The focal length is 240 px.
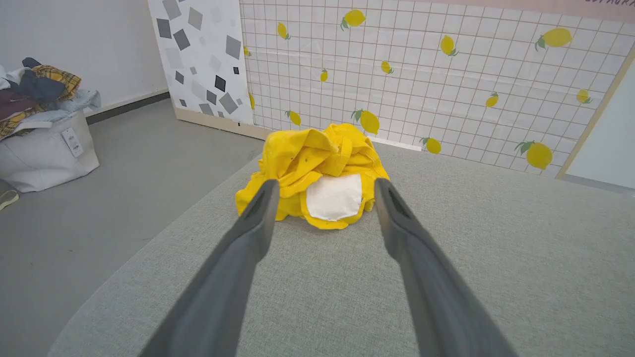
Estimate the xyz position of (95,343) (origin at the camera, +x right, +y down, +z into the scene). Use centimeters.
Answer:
(-18.6, 14.7, 18.6)

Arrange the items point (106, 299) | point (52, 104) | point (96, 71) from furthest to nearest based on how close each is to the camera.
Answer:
1. point (96, 71)
2. point (52, 104)
3. point (106, 299)

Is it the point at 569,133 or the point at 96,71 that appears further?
the point at 96,71

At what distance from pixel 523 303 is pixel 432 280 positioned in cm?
22.6

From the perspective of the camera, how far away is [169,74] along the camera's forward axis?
4.039 feet

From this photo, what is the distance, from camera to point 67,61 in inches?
45.87

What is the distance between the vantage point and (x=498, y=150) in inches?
32.36

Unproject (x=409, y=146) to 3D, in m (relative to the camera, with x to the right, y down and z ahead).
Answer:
(0.354, -0.088, 0.930)

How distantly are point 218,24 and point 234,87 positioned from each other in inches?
10.27

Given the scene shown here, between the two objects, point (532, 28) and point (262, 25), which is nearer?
point (532, 28)

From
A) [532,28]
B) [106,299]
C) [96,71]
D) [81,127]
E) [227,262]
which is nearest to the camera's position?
[227,262]

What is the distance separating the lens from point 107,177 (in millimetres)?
966

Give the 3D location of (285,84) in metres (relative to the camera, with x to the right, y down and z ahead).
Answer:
(-0.138, -0.356, 1.016)

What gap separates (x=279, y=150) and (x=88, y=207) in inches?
38.71

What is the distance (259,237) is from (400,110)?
2.955ft

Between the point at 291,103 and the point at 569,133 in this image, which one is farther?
the point at 291,103

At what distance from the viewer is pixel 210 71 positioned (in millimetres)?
1128

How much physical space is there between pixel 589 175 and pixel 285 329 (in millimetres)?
1290

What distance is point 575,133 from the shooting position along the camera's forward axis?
70.8cm

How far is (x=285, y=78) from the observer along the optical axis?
1.002m

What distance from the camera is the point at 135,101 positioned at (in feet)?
5.010

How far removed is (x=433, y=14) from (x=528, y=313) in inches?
31.57

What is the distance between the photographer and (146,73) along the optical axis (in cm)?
153.4
